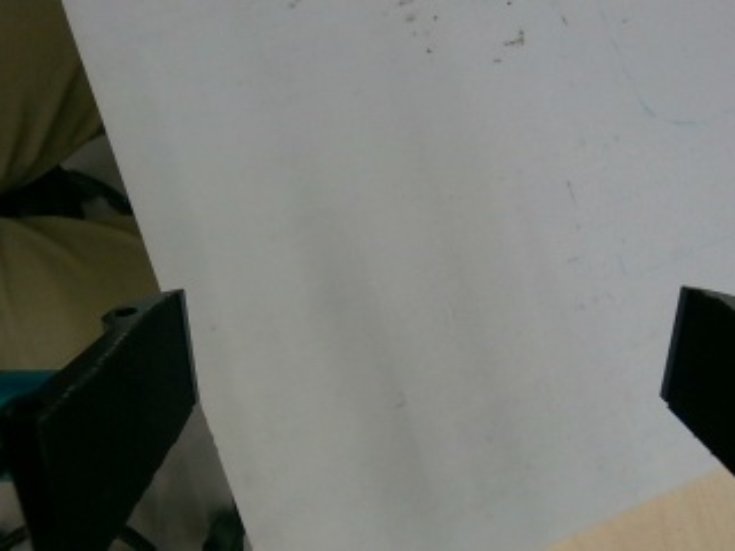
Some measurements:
Going straight from the wooden tabletop at column 678, row 522 to the white sheet at column 437, row 207 covers 222 mm.
The depth of the point at column 662, row 237 is 291 mm.
Going straight from the point at column 345, row 292 to the point at column 492, row 297 covers 82 mm.
The distance from the point at column 710, row 315 to the point at column 168, row 200 is 254 mm.
